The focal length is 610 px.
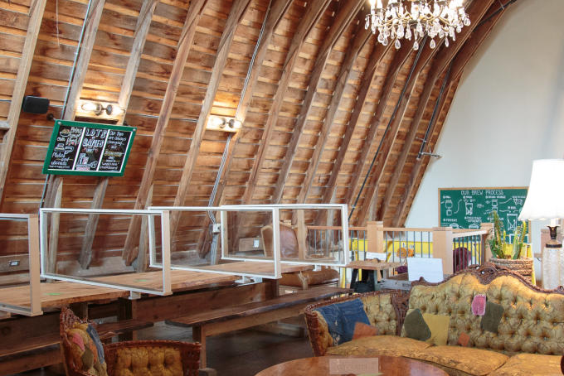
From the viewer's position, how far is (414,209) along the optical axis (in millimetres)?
12560

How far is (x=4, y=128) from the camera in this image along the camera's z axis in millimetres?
6114

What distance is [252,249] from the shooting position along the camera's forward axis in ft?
19.0

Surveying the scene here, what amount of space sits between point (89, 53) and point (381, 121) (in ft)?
18.4

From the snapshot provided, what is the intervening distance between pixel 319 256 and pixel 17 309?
259cm

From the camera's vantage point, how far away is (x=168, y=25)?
7.03m

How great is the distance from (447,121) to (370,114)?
7.99 feet

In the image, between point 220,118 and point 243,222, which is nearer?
point 243,222

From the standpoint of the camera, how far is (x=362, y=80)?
9.78 m

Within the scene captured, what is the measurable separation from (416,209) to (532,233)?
578 centimetres

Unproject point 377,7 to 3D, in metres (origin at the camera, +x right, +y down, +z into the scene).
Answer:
(0.94, -1.76, 5.83)

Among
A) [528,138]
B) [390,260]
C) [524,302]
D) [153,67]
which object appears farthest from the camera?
[528,138]

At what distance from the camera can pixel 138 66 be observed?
22.5ft

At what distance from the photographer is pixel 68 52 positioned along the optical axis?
6.44 meters

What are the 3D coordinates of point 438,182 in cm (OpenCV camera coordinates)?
(317, -11, 1214)

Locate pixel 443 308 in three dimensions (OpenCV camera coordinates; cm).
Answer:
(123, 91, 459)

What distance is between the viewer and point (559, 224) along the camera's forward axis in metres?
4.91

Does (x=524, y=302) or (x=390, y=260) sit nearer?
(x=524, y=302)

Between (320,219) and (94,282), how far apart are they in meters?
2.11

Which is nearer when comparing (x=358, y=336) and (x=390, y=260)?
(x=358, y=336)

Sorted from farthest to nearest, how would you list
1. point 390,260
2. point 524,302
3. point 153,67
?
point 390,260 → point 153,67 → point 524,302

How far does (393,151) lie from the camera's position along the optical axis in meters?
11.5

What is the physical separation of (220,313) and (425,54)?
21.6ft
